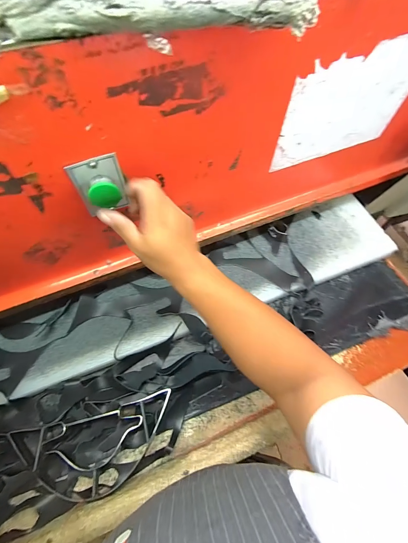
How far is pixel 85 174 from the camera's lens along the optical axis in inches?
12.84

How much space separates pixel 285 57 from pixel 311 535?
1.499 ft

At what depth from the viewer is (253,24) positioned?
0.225 metres

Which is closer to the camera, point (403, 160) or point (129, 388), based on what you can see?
point (129, 388)

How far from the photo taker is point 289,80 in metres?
0.338

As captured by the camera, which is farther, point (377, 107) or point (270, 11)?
point (377, 107)

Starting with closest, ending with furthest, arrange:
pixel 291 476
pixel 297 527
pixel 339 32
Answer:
pixel 297 527
pixel 291 476
pixel 339 32

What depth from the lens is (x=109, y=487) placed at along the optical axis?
39.2 cm

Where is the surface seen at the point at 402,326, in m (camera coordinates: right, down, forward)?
(0.412, 0.116, 0.544)

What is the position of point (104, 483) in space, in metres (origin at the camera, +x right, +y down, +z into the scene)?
(-0.157, 0.336, 0.402)

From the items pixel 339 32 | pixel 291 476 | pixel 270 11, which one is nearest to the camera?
pixel 270 11

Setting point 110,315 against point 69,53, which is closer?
point 69,53

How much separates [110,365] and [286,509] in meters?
0.363

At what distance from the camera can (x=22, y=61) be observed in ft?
0.718

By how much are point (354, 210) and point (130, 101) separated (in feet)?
1.941

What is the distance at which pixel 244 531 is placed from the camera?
0.203 metres

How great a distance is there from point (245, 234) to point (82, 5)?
464 millimetres

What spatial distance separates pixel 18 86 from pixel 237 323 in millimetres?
314

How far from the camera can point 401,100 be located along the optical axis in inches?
17.76

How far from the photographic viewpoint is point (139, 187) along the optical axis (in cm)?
29.4

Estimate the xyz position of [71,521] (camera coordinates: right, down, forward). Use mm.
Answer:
(-187, 353, 358)

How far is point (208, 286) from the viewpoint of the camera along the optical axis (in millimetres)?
318

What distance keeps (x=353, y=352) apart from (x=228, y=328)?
0.347 m
